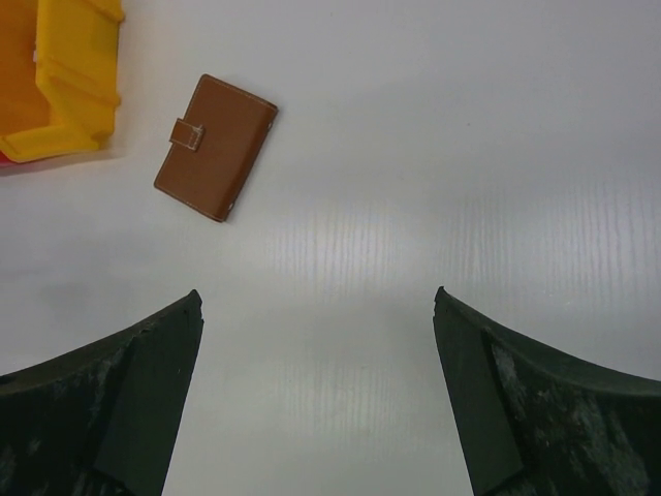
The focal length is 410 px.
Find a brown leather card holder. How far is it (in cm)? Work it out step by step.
Pixel: (219, 136)
Endpoints: (185, 203), (240, 89)
Apparent size = √((240 - 185)² + (203 - 89)²) = 127 px
Real size ≈ 10.1 cm
Distance from the camera = focal length × real size / apparent size = 410 × 10.1 / 127 = 32.6 cm
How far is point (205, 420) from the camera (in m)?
0.333
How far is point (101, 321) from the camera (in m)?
0.390
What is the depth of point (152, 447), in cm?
10.7
